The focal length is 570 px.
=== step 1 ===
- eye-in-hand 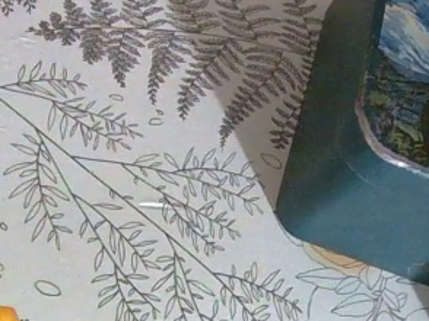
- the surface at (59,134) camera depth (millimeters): 206
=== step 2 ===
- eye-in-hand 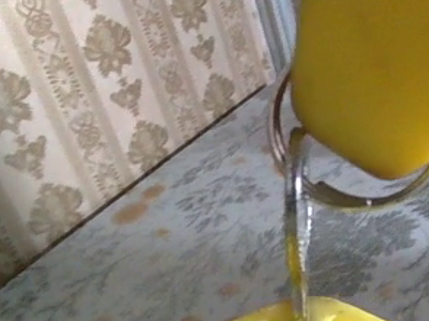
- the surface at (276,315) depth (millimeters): 87
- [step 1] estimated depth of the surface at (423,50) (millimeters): 164
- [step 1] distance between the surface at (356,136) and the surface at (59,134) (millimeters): 108
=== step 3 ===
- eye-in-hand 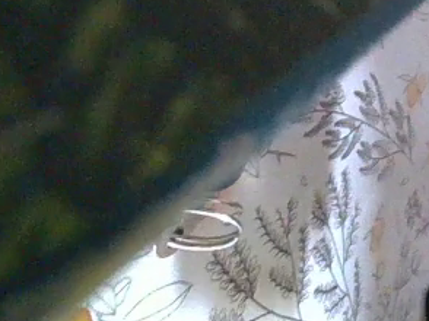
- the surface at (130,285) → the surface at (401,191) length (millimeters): 155
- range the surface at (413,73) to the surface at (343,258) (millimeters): 87
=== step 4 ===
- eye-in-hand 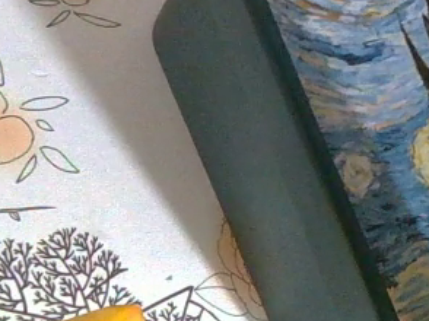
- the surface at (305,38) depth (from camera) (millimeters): 86
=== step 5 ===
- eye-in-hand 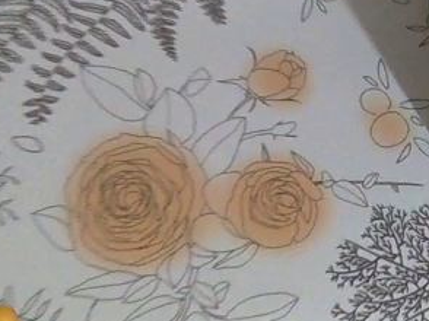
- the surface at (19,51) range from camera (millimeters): 184
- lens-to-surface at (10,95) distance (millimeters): 182
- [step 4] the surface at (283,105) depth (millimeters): 87
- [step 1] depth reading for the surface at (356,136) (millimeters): 148
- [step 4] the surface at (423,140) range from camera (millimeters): 90
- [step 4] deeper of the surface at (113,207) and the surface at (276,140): surface at (113,207)
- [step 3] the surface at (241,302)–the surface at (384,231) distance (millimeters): 99
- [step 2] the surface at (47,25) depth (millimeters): 619
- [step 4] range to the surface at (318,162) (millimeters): 86
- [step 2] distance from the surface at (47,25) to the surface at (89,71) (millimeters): 68
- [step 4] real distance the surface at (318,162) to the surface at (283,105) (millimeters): 10
